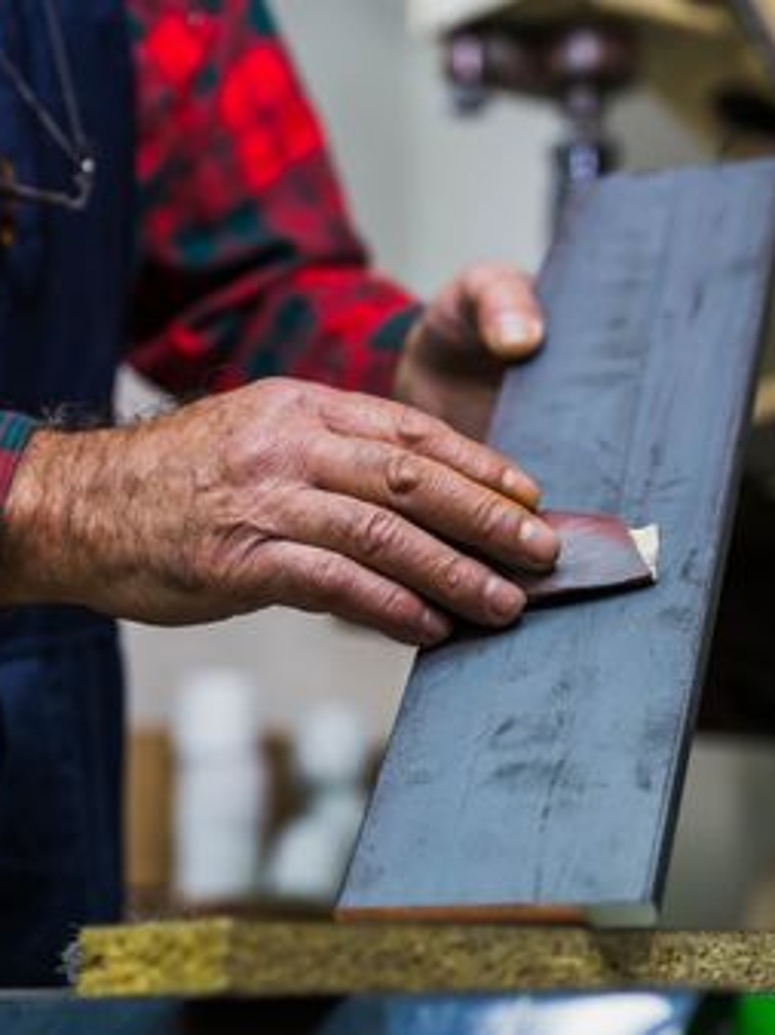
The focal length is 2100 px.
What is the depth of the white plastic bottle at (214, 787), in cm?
230.5
